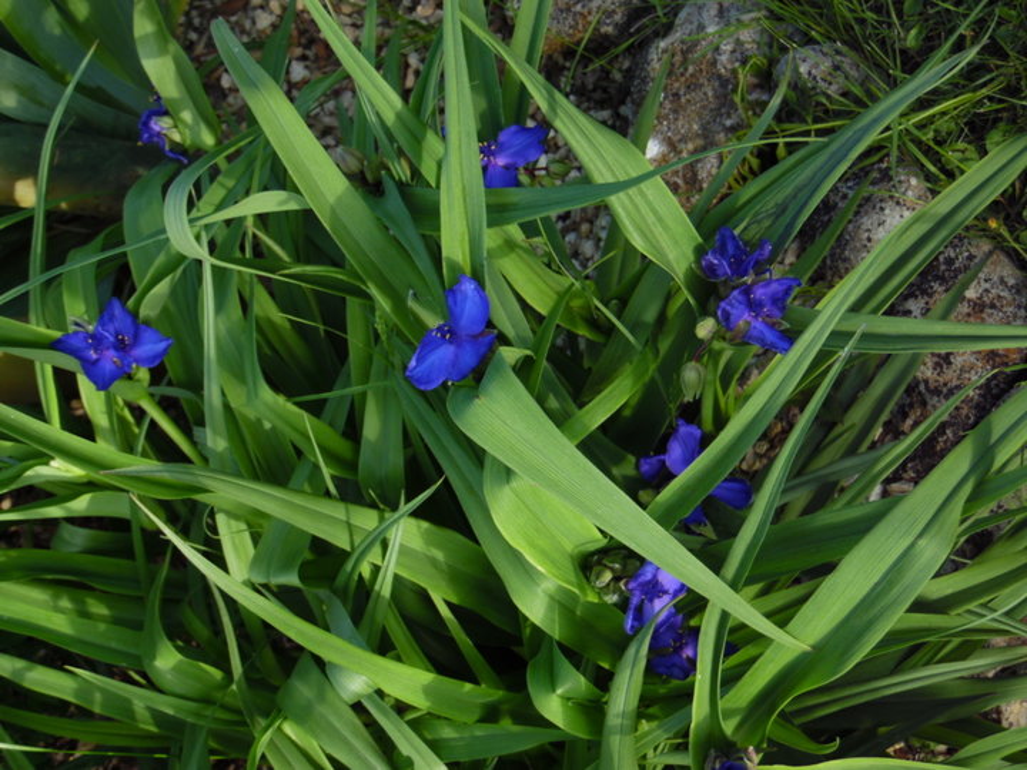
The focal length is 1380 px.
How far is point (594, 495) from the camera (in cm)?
47.8
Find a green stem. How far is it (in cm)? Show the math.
Pixel: (171, 429)
Edge pixels: (143, 397), (204, 466)
Size in pixels = √((204 - 143)² + (466 - 397)²) = 92 px
Real size ≈ 4.4 cm
Distance = focal length × real size / size in pixels = 1380 × 4.4 / 92 = 66.0 cm
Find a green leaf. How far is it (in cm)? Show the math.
Pixel: (581, 484)
Edge pixels: (455, 389), (800, 646)
Size in pixels = √((800 - 455)² + (646 - 389)²) = 430 px
Real size ≈ 15.0 cm
Distance = focal length × real size / size in pixels = 1380 × 15.0 / 430 = 48.1 cm
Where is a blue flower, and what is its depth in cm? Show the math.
Pixel: (114, 345)
Edge pixels: (54, 347), (171, 340)
Size in pixels = √((171 - 54)² + (347 - 340)²) = 117 px
Real size ≈ 5.1 cm
Distance = focal length × real size / size in pixels = 1380 × 5.1 / 117 = 60.2 cm
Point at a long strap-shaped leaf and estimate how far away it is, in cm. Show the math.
Pixel: (354, 655)
Edge pixels: (151, 521), (482, 715)
Size in pixels = √((482 - 151)² + (715 - 521)²) = 384 px
Real size ≈ 15.4 cm
Distance = focal length × real size / size in pixels = 1380 × 15.4 / 384 = 55.3 cm
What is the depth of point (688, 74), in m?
0.791
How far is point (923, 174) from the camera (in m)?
0.748
